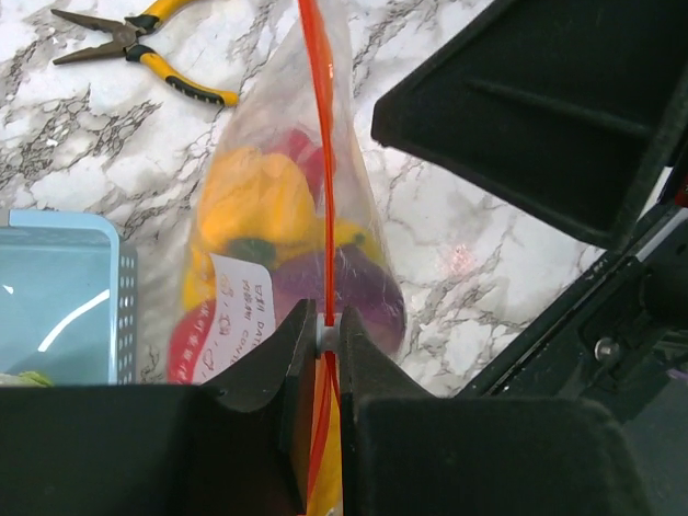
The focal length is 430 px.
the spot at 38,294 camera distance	34.1 cm.
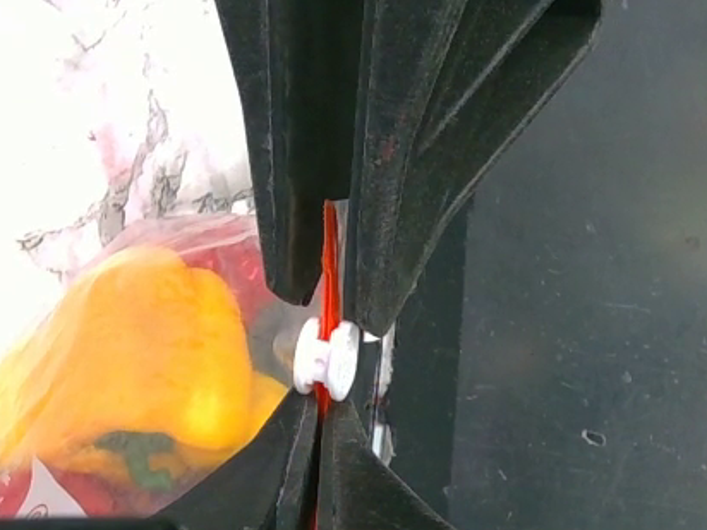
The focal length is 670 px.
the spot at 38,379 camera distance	23.3 cm.
